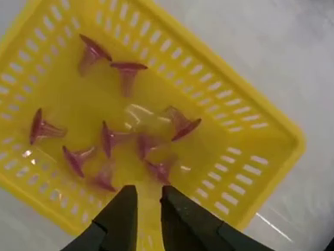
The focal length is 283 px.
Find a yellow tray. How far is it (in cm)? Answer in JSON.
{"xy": [259, 130], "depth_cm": 16.4}
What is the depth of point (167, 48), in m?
0.154
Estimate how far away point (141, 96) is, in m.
0.189
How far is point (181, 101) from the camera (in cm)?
19.0
